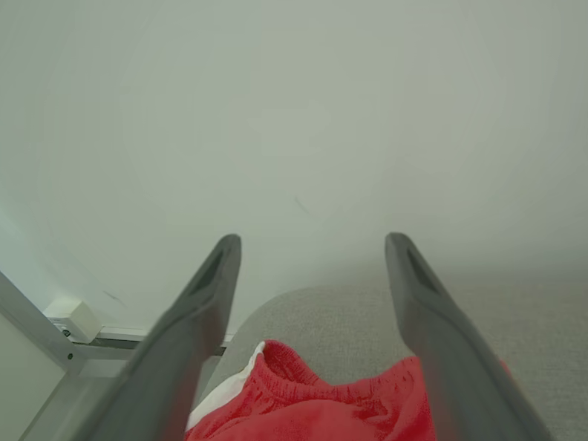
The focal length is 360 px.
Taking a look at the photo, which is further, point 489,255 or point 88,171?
point 88,171

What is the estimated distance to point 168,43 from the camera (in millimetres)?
387

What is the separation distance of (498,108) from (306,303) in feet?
0.890

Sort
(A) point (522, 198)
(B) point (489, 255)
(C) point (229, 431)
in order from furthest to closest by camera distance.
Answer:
(B) point (489, 255) → (A) point (522, 198) → (C) point (229, 431)

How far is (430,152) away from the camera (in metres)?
0.372

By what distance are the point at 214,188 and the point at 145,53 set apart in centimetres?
16.9

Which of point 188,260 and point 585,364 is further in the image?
point 188,260

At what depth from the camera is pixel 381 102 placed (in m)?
0.359

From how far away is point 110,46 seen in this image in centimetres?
40.5

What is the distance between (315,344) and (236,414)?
0.101 m

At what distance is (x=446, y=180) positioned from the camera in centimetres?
38.3

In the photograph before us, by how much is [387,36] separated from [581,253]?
0.323 m

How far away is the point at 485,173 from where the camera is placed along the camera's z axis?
0.368 meters

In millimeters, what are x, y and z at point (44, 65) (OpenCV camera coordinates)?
(-302, -187, 440)

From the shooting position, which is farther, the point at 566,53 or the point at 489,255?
the point at 489,255

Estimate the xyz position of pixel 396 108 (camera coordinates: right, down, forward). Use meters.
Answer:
(0.102, -0.113, 0.359)

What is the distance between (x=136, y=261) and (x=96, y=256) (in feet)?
0.261

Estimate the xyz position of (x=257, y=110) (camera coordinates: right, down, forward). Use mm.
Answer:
(-39, -120, 400)

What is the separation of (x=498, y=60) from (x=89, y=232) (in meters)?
0.598

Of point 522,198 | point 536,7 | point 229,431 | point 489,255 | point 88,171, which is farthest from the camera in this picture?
point 88,171

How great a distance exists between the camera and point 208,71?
391 millimetres

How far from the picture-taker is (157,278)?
0.597 m

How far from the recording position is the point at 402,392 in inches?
8.06
